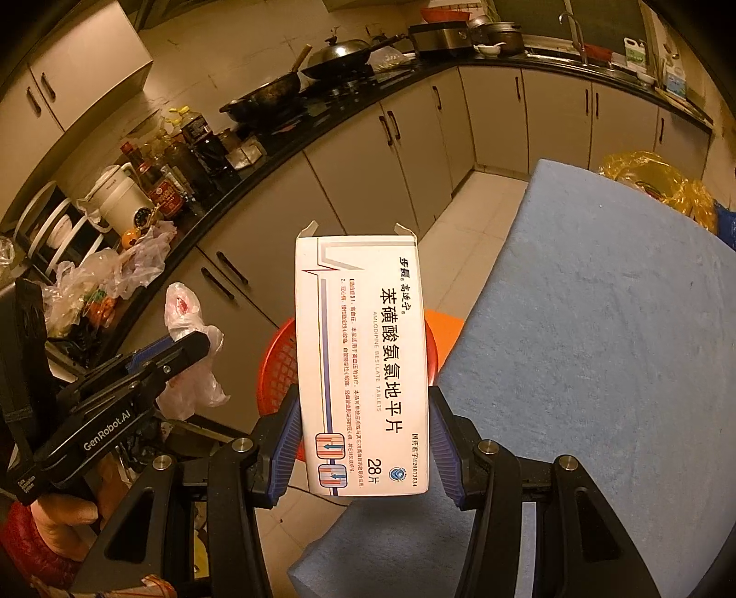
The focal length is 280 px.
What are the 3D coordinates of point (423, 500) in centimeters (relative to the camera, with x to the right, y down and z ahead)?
(5.2, 15.3, 19.6)

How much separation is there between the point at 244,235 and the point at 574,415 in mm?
747

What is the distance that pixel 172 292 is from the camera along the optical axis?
181 mm

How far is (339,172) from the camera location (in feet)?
2.66

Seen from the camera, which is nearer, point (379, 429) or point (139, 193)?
point (379, 429)

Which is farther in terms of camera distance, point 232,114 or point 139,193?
point 232,114

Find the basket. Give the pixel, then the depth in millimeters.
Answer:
(276, 368), 337 millimeters

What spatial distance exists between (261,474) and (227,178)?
78.5cm

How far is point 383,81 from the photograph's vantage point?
842mm

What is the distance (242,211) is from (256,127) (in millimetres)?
460

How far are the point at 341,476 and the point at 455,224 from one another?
146.7 centimetres

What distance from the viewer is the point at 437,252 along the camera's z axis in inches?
51.43

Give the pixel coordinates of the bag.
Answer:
[189,318]

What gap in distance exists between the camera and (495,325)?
0.26m

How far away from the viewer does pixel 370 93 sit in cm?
76.1

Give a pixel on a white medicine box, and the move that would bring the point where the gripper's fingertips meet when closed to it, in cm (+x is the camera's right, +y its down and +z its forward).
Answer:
(364, 364), offset (0.0, -1.9, -2.6)

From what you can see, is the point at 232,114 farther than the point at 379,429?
Yes

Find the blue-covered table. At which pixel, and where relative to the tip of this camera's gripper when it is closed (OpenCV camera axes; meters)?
(598, 322), offset (0.247, -0.031, 0.089)

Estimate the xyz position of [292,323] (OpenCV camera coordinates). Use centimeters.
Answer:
(-8.9, 0.8, 35.0)

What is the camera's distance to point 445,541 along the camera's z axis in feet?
0.56

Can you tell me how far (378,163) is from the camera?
92.1cm
